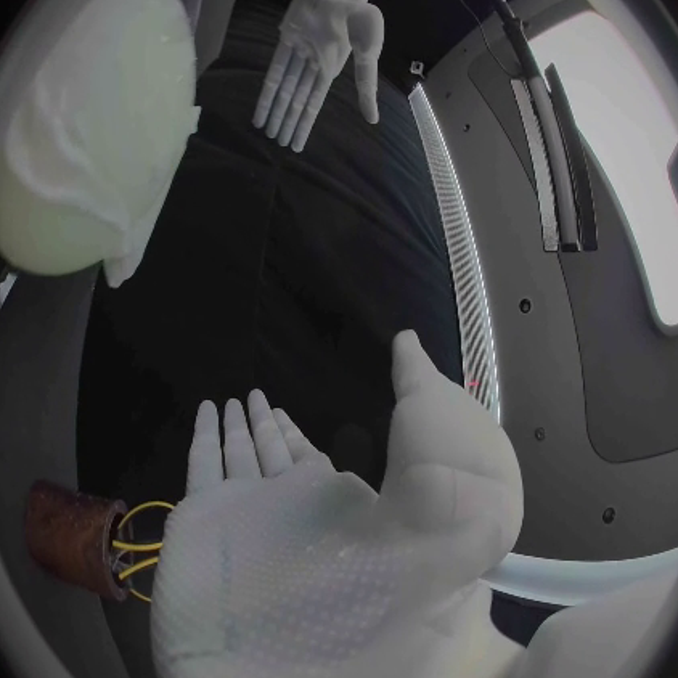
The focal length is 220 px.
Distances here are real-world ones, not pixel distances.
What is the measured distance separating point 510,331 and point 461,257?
0.525 metres

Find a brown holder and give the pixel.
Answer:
[60, 537]

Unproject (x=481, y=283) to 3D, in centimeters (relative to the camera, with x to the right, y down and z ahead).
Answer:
(89.4, -28.9, 118.2)

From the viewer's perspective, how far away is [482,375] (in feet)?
3.527

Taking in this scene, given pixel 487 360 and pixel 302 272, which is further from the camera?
pixel 487 360

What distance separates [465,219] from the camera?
1.336 metres

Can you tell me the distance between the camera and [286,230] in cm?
76.4

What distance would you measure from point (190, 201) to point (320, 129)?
0.808 m

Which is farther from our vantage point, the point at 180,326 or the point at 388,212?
the point at 388,212

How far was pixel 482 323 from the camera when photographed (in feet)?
3.787

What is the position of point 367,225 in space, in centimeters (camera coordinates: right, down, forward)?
(13.8, -44.6, 100.7)

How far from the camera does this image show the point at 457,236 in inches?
53.93

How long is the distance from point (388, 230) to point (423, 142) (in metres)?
1.361

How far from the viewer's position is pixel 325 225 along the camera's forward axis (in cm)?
86.6

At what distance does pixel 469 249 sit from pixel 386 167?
70.9 cm

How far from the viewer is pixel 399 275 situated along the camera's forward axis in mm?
1054

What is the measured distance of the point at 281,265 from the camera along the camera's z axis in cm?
72.6

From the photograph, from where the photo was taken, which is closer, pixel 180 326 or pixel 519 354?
pixel 180 326
